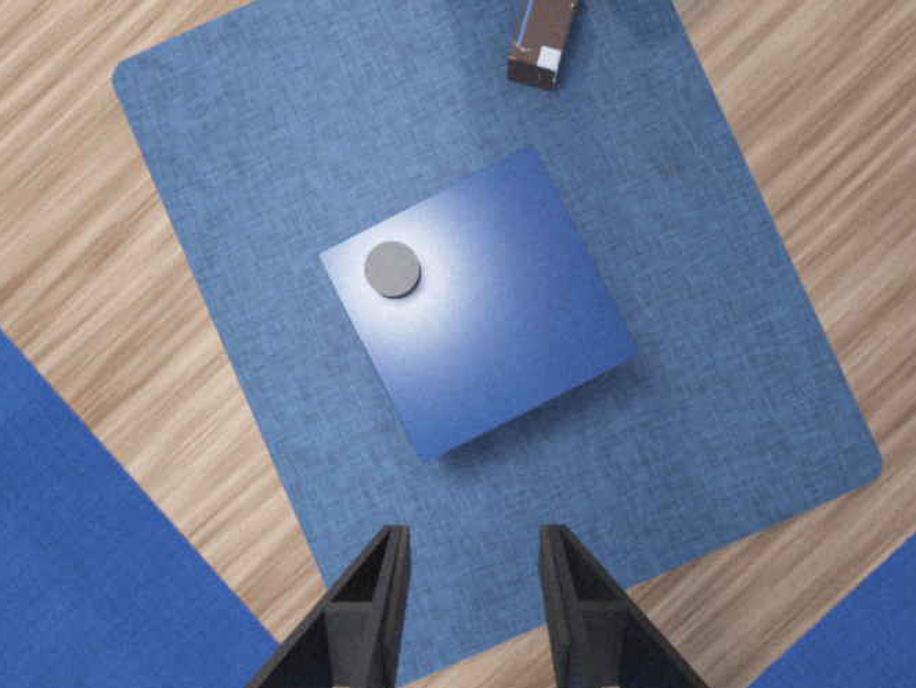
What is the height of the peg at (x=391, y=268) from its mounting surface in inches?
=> 0.3 inches
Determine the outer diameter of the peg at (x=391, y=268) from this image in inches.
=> 0.9 inches
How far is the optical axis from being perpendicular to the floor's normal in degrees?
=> 85 deg
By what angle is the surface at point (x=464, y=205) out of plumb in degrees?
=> 90 deg
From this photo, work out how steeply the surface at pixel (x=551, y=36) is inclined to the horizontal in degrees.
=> 0 deg
